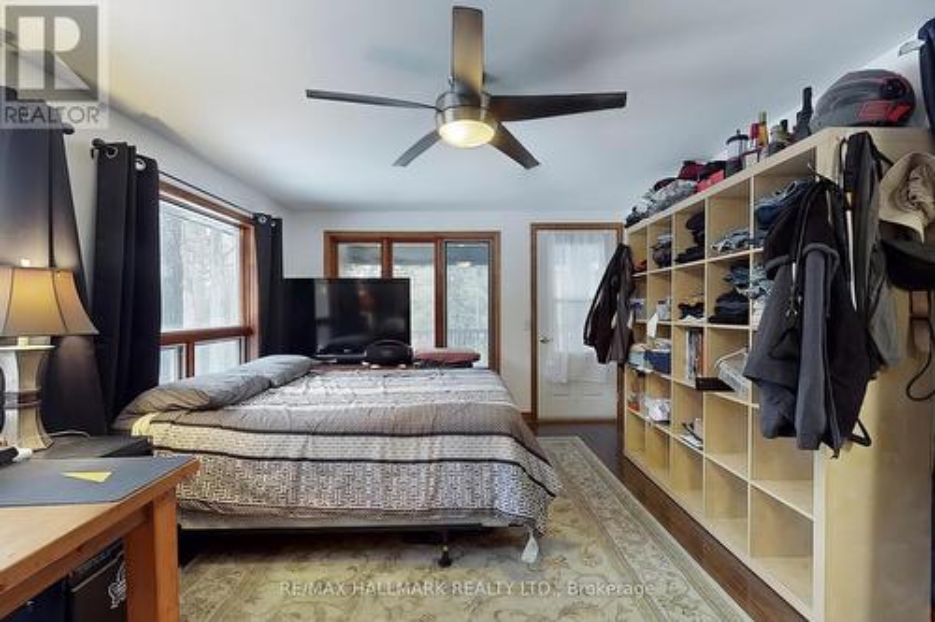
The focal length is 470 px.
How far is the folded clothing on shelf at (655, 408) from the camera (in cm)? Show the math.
Endpoints: (658, 397), (658, 423)
Physical size ~ 18.1 cm
Size in the image = 423 - 397 = 26 px
Depth = focal length * physical size / size in the image = 470 * 18.1 / 26 = 327.2 cm
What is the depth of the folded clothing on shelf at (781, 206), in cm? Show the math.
Endpoints: (807, 179), (756, 243)
Physical size ~ 36.3 cm
Size in the image = sqrt((807 - 756)**2 + (243 - 179)**2) = 82 px
Depth = focal length * physical size / size in the image = 470 * 36.3 / 82 = 208.1 cm
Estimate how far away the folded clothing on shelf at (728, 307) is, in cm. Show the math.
Endpoints: (708, 318), (748, 318)
Physical size ~ 20.9 cm
Size in the image = 748 - 708 = 40 px
Depth = focal length * physical size / size in the image = 470 * 20.9 / 40 = 245.6 cm
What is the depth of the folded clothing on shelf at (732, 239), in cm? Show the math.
Endpoints: (711, 247), (752, 237)
Physical size ~ 21.4 cm
Size in the image = sqrt((752 - 711)**2 + (247 - 237)**2) = 42 px
Depth = focal length * physical size / size in the image = 470 * 21.4 / 42 = 239.5 cm
